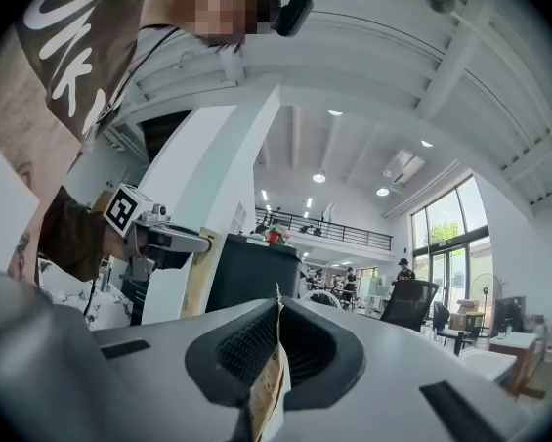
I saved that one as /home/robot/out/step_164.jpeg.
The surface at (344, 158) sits 548 centimetres from the camera.
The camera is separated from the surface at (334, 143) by 502 centimetres.
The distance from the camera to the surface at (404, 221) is 515 centimetres.
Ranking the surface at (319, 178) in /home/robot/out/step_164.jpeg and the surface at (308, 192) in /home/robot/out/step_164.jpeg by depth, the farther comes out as the surface at (308, 192) in /home/robot/out/step_164.jpeg.
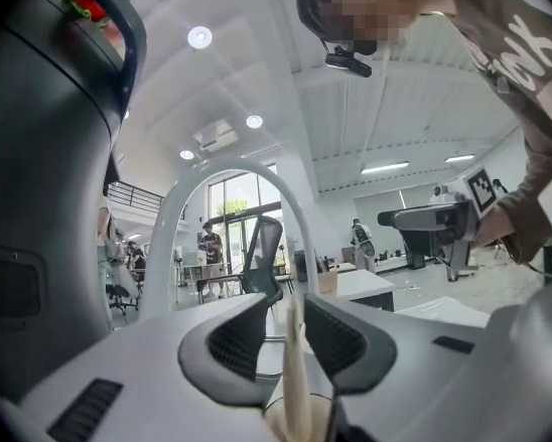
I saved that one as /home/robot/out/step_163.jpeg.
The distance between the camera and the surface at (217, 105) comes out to 394 centimetres.
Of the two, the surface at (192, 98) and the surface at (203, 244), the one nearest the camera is the surface at (203, 244).
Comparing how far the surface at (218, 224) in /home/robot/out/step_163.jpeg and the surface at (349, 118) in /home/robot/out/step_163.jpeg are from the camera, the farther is the surface at (218, 224) in /home/robot/out/step_163.jpeg.
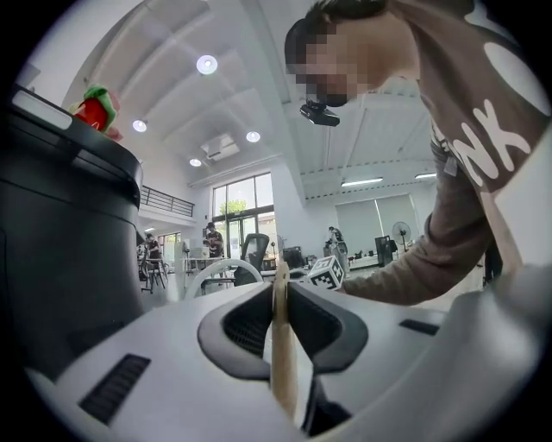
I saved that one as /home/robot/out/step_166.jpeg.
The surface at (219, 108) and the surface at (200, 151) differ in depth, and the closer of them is the surface at (219, 108).
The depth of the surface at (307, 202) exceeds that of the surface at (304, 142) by 280 centimetres.
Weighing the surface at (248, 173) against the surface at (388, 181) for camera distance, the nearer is the surface at (388, 181).
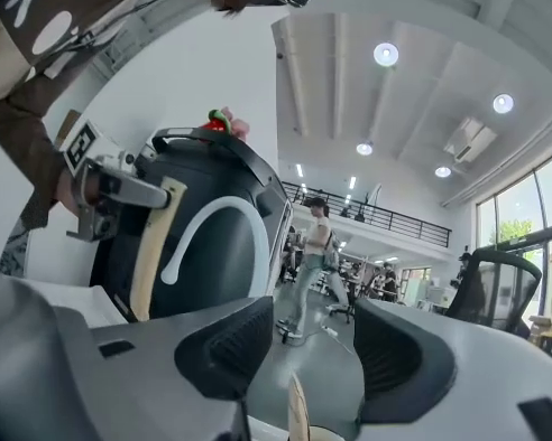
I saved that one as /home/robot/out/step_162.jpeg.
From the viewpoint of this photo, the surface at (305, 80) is 454 centimetres away.
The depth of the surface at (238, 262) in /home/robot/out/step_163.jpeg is 523 centimetres.
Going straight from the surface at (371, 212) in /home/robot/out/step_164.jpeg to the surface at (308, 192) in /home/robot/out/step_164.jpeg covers 312 centimetres.
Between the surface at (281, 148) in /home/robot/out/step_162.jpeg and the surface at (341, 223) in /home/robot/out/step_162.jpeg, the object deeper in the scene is the surface at (281, 148) in /home/robot/out/step_162.jpeg.
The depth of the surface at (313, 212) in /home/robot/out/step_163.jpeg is 474 centimetres.
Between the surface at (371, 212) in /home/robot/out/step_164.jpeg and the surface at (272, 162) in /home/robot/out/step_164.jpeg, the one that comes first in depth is the surface at (371, 212) in /home/robot/out/step_164.jpeg.
